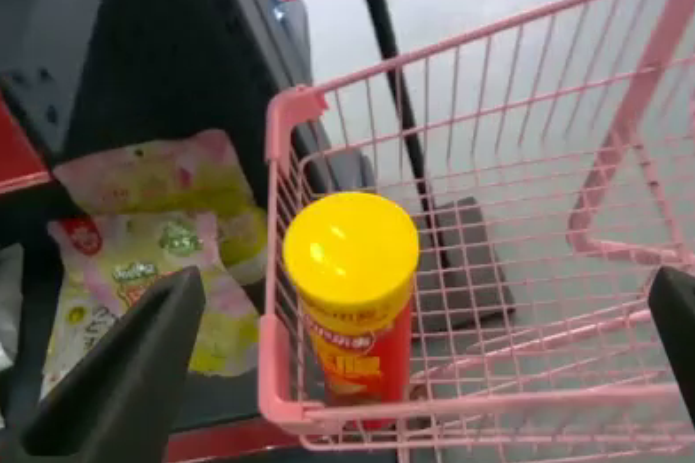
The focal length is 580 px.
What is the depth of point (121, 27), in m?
0.474
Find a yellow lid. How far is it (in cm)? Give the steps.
Position in the image: (351, 243)
Edge pixels: (284, 257), (417, 240)
Apparent size = sqrt((417 - 284)^2 + (257 - 240)^2) = 134 px
Real size: about 6.7 cm
Depth = focal length * real size / apparent size = 580 * 6.7 / 134 = 29.0 cm
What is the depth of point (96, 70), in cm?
50.0
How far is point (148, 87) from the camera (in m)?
0.517
